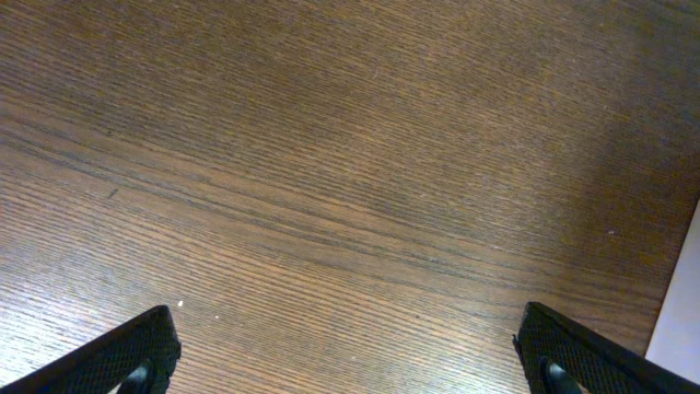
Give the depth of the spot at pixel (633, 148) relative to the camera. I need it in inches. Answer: ~6.9 inches
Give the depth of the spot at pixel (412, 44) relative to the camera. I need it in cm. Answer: ~16.9 centimeters
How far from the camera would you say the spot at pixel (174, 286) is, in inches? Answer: ~6.4 inches
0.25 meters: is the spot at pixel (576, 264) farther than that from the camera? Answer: no
